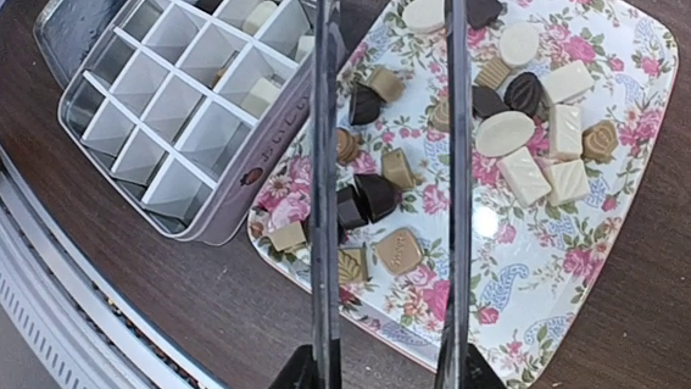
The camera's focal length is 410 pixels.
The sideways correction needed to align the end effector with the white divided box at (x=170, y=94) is 15.3 cm left.
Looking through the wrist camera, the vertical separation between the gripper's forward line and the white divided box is 0.9 cm up.
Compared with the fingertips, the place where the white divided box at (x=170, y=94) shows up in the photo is higher.
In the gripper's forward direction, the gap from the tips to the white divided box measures 19.8 cm.
